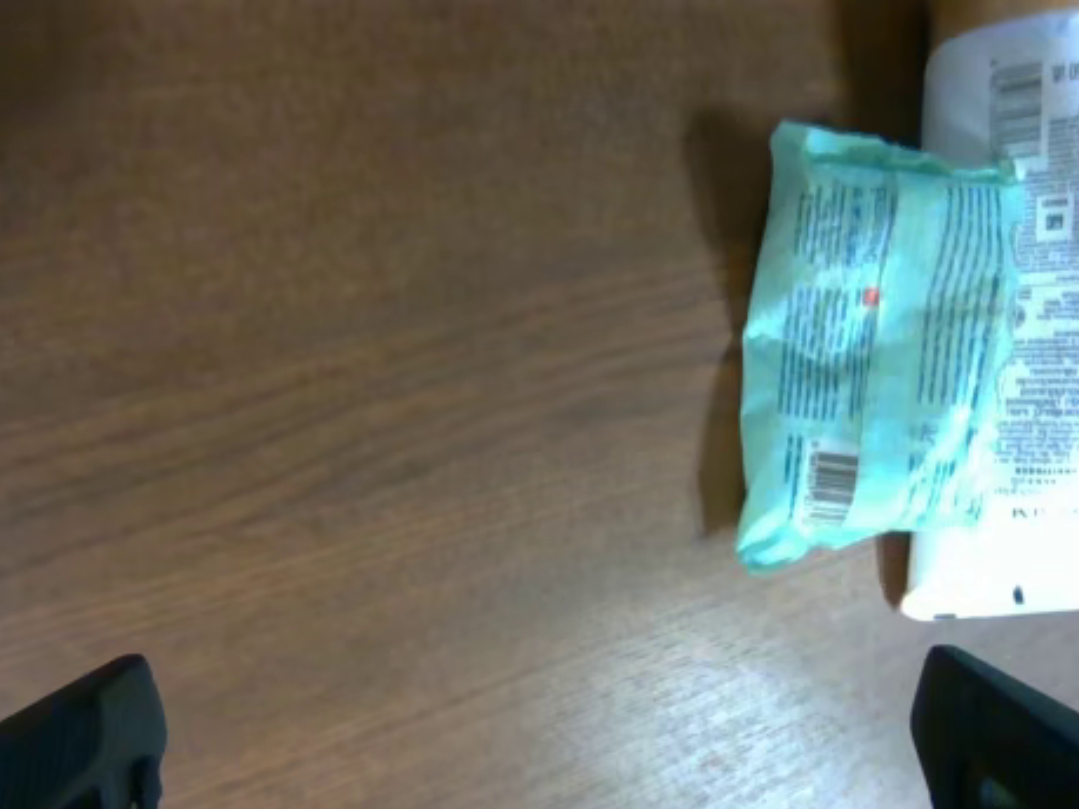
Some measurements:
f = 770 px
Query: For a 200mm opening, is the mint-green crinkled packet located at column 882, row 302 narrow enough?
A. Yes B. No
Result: A
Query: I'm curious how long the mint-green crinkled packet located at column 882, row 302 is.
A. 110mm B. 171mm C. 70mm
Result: A
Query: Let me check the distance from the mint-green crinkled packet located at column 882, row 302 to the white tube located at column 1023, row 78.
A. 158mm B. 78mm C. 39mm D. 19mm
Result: B
